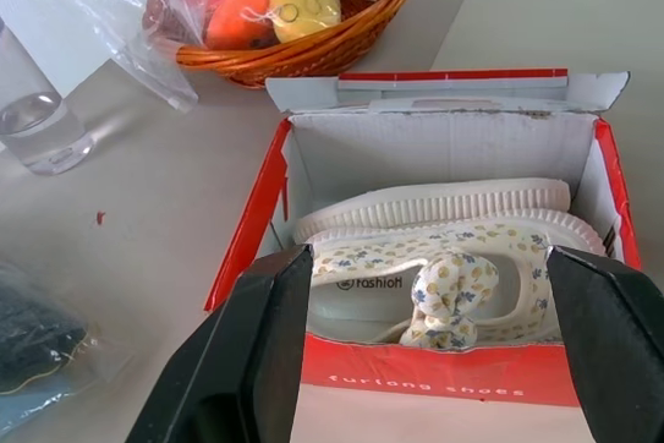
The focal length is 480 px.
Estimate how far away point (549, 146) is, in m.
0.276
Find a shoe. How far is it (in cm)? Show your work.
Location: (455, 201)
Edges: (300, 220), (568, 188)
Apparent span = sqrt((568 - 300)^2 + (220 - 188)^2) = 270 px
Real span: about 15.1 cm
Distance from the camera = focal length * real span / apparent span = 480 * 15.1 / 270 = 26.8 cm
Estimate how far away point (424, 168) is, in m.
0.300
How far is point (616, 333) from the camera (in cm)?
7.4
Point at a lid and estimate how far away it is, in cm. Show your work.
Location: (547, 89)
Edges: (268, 91), (621, 90)
Apparent span = sqrt((621 - 268)^2 + (91 - 90)^2) = 353 px
Real span: about 20.7 cm
Distance from the camera = focal length * real span / apparent span = 480 * 20.7 / 353 = 28.1 cm
